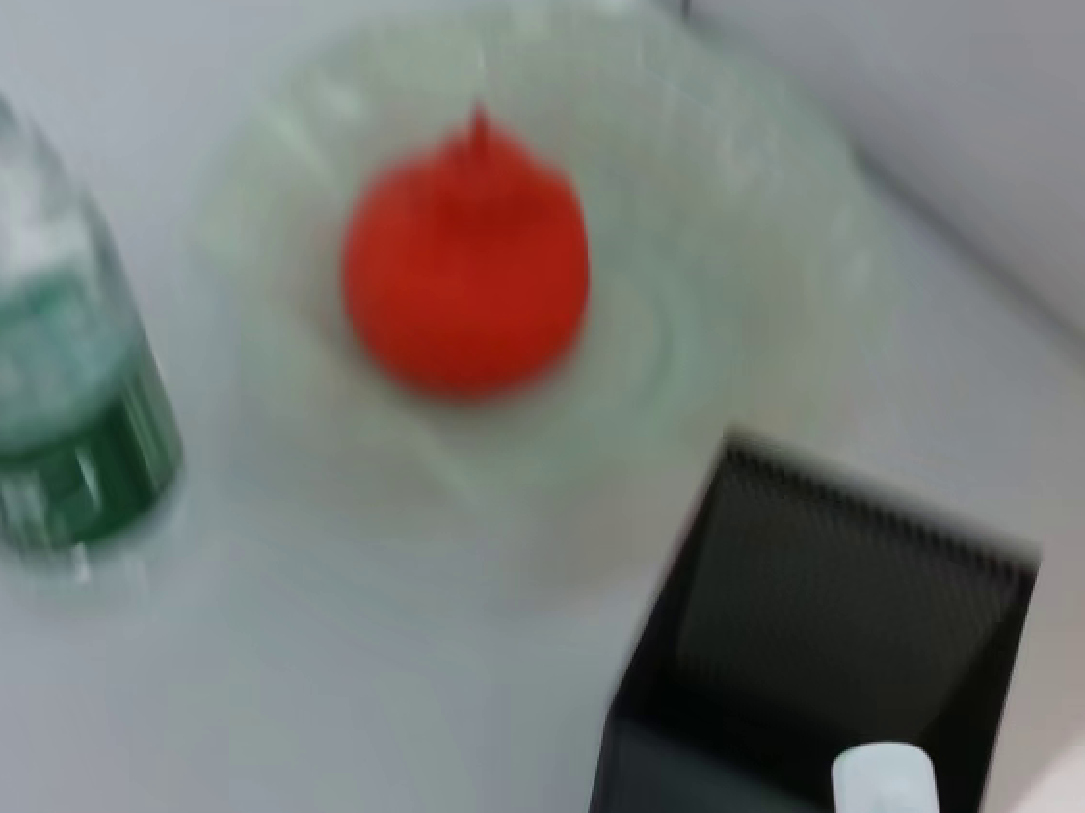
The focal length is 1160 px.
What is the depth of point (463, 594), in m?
0.379
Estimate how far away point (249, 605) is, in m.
0.370
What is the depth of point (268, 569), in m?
0.379
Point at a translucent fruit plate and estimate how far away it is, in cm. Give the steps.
Pixel: (739, 299)
Edge pixels: (235, 302), (860, 186)
Apparent size = sqrt((860 - 235)^2 + (302 - 186)^2) = 636 px
Actual size: about 25.7 cm
Distance from the camera = focal length * actual size / apparent size = 1160 * 25.7 / 636 = 46.9 cm
